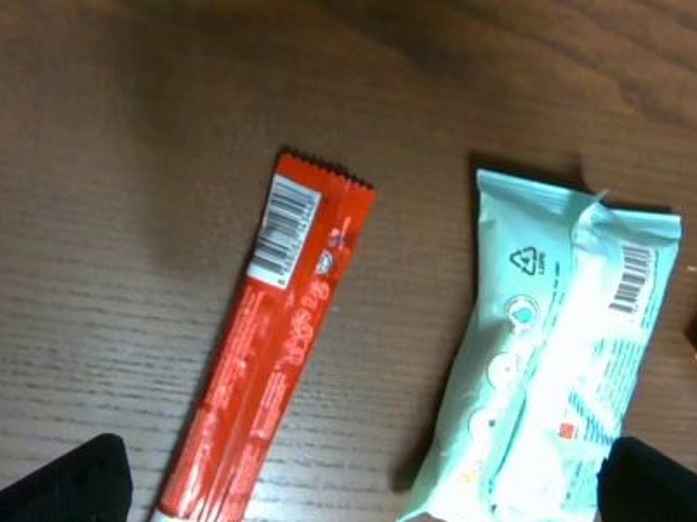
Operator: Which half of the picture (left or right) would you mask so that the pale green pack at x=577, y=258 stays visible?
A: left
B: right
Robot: A
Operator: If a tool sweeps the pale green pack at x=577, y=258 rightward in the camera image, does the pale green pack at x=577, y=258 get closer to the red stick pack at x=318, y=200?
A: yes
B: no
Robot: B
